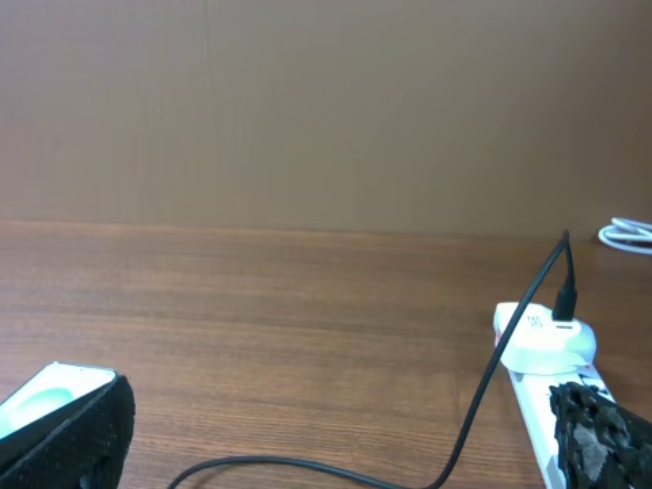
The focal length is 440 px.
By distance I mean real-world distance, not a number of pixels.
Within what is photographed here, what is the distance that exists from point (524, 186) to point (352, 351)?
0.361 metres

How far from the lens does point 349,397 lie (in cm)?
35.0

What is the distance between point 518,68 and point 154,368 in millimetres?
523

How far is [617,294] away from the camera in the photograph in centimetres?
47.9

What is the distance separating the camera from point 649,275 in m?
0.516

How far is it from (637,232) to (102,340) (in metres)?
0.662

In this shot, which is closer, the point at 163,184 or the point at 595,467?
the point at 595,467

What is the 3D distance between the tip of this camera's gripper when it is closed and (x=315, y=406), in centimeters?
26.4

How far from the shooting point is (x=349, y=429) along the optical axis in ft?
1.052

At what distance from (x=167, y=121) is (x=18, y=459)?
606 mm

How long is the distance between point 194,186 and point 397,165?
0.959ft

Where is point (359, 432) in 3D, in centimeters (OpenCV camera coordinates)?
(2.5, 13.6, 31.8)

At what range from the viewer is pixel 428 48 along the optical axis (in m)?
0.530

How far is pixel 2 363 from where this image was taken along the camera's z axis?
0.397m

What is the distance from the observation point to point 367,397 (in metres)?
0.350

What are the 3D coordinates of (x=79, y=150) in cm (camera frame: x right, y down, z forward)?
(-35.3, -13.6, 64.4)

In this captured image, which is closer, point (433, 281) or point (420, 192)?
point (433, 281)

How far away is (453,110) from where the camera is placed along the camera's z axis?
560mm

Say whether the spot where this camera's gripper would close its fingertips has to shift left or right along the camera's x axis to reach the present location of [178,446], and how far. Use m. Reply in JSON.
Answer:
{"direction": "left", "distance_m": 0.107}

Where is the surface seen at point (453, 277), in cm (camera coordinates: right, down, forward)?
(15.2, 4.0, 52.0)

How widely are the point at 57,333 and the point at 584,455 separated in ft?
1.544

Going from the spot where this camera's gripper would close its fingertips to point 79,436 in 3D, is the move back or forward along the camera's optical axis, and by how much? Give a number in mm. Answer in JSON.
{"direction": "back", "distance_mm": 17}

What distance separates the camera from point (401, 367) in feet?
1.247

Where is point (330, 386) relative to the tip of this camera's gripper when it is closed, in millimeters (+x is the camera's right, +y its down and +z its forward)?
(0, 82, 267)

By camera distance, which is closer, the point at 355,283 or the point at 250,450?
the point at 250,450

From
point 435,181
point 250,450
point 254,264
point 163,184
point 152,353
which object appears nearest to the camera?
point 250,450

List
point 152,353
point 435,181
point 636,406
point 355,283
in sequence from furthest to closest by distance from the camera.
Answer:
point 435,181
point 355,283
point 152,353
point 636,406
